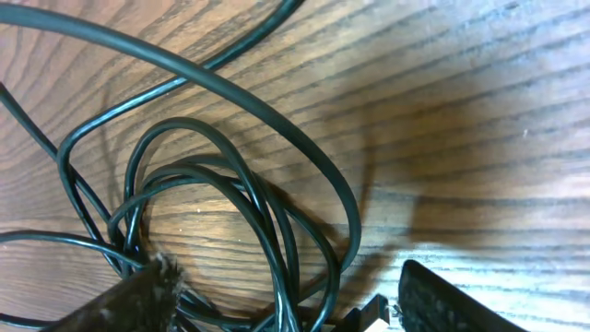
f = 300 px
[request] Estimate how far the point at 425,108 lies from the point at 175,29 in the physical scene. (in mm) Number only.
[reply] 110
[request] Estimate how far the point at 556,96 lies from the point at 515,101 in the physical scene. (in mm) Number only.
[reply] 9
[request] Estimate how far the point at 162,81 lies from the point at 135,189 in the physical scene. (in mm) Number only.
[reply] 65
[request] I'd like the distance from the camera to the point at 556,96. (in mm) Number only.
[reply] 84
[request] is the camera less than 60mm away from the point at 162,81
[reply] No
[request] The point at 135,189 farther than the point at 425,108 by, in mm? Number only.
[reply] 69
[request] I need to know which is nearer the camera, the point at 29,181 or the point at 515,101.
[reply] point at 515,101
